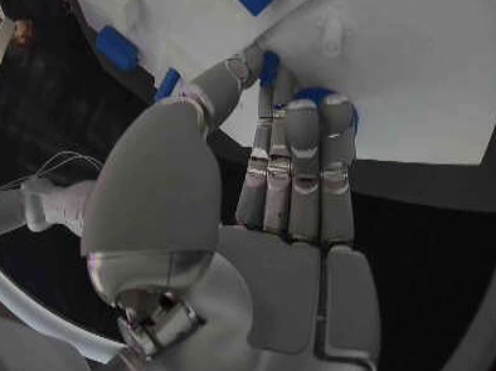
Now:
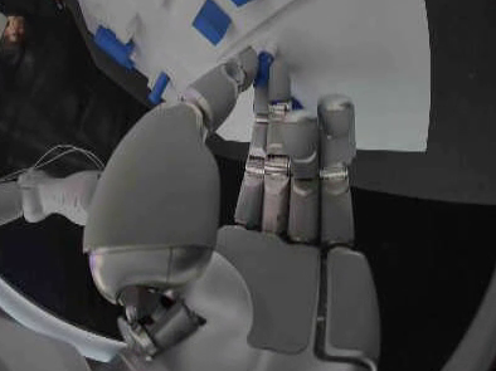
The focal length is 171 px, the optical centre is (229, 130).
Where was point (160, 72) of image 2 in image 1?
[168, 68]
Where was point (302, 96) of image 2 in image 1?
[361, 98]
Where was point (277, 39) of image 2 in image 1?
[345, 14]
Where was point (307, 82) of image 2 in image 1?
[373, 80]
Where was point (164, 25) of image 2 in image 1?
[173, 3]
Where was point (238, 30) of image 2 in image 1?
out of view
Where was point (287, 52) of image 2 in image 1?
[356, 34]
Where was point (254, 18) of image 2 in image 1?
out of view
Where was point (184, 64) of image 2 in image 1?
[199, 57]
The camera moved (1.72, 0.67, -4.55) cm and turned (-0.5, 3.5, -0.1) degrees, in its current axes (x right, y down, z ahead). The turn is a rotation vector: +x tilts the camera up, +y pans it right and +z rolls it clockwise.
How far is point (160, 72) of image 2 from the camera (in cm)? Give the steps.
In image 1: (168, 68)
Lens distortion: too large to triangulate
Estimated depth ≈ 22.5 cm
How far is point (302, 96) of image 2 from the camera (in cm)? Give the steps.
In image 1: (361, 98)
Lens distortion: too large to triangulate
Estimated depth ≈ 14.6 cm
